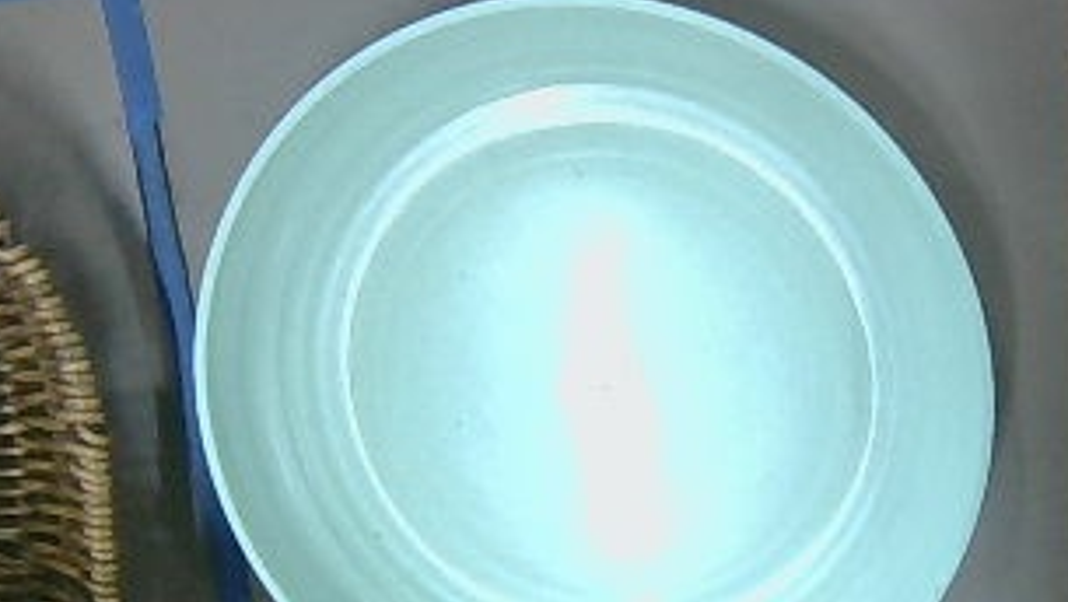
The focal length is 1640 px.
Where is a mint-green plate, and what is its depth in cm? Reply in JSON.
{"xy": [597, 404], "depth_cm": 41.6}
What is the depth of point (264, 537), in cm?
41.5
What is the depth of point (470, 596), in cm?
43.4
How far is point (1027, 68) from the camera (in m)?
0.387
